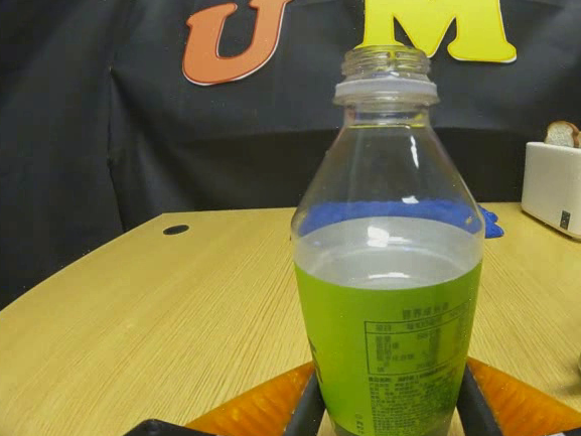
Estimate depth: pixel 428,420.
A. 0.087 m
B. 0.021 m
C. 0.010 m
D. 0.043 m
A
Who is nearer to the camera, pixel 185,166 or pixel 296,354?
A. pixel 185,166
B. pixel 296,354
B
how far away is pixel 520,289 from pixel 179,235
A. 0.549 m
B. 0.798 m
A
Tell me the distance between pixel 296,354 and pixel 289,417.
A. 0.224 m
B. 0.138 m
B
Is pixel 520,289 more distant from the camera than 0.12 m?
A. Yes
B. No
A
